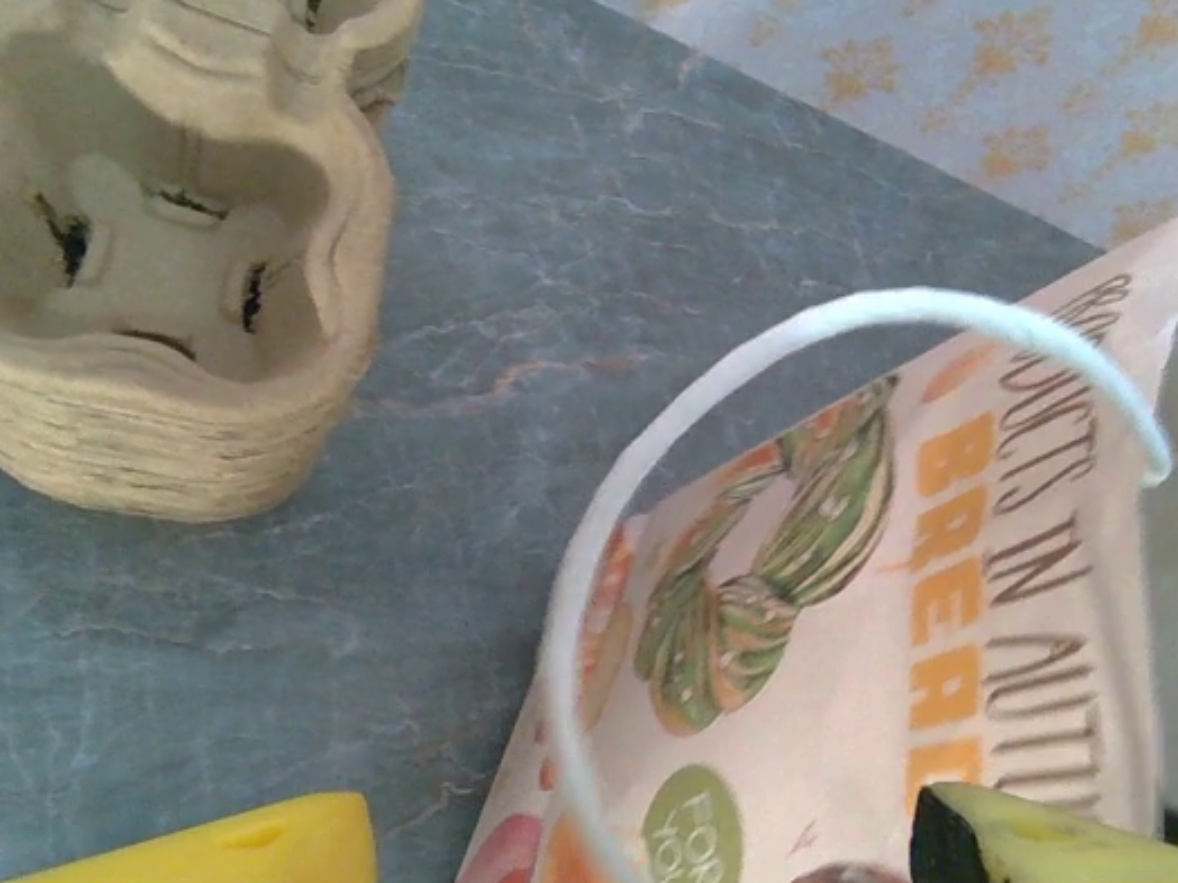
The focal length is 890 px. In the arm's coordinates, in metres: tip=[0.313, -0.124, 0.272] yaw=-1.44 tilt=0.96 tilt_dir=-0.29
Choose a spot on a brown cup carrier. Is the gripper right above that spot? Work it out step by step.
Brown cup carrier: pixel (156, 183)
Going straight down, the gripper lands at: (270, 864)
Offset right in the image: about -0.072 m
Offset up in the image: about 0.179 m
Image right, in the arm's axes = (cos(yaw), sin(yaw)) = (cos(-1.44), sin(-1.44)) = (0.130, -0.991)
Image up, in the arm's axes = (-sin(yaw), cos(yaw)) = (0.991, 0.130)
Move = offset right * image right + offset up * image up = -0.072 * (0.130, -0.991) + 0.179 * (0.991, 0.130) = (0.168, 0.095) m
Target = tip + move = (0.313, -0.124) + (0.168, 0.095) = (0.481, -0.029) m
Length of the move = sqrt(0.168^2 + 0.095^2) = 0.193 m
Lined up (within 0.02 m)? 0.193 >= 0.02, so no
